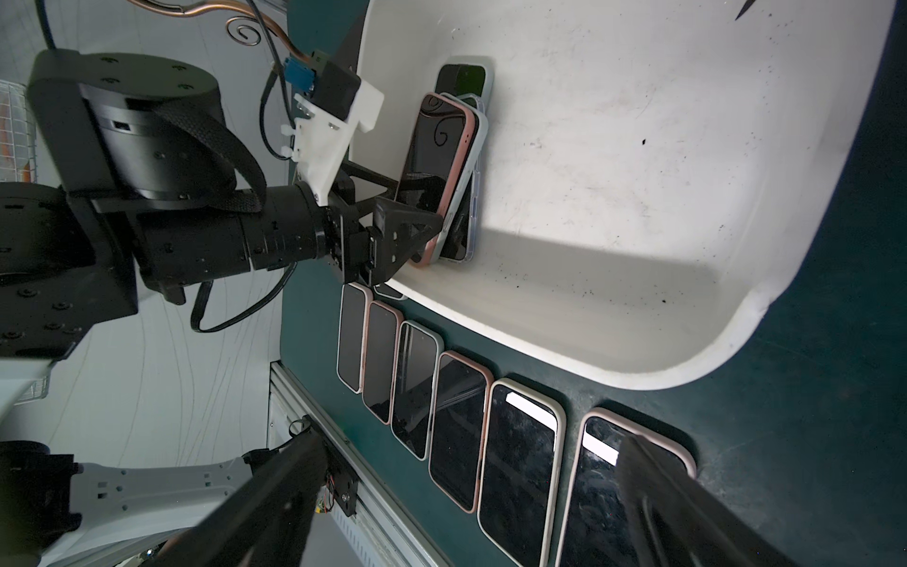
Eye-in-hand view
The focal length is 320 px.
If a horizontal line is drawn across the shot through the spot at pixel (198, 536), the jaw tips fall above it.
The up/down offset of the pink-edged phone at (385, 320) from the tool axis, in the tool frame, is 153mm down.
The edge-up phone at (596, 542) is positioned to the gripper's right.
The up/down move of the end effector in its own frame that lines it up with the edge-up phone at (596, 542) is 196mm down.
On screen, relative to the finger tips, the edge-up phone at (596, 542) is lower.
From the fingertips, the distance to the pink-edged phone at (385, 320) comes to 352mm.
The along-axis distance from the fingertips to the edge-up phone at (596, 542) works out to 74mm.
